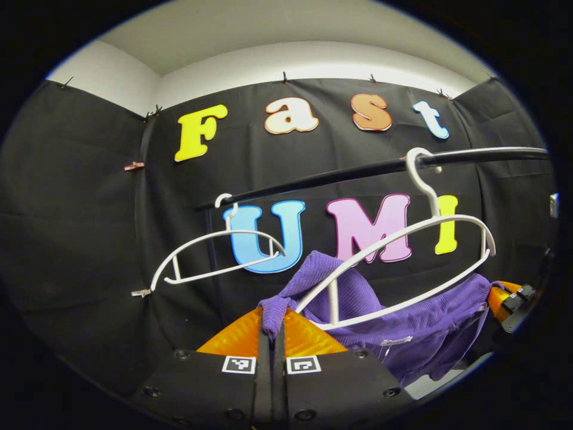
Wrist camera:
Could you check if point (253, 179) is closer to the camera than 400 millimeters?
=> no
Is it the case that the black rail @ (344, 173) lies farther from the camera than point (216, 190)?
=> no
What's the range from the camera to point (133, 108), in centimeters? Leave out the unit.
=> 83.1
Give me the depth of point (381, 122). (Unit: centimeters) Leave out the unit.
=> 69.6
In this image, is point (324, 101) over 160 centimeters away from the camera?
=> no
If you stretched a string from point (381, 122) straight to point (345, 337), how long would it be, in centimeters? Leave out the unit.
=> 90.2
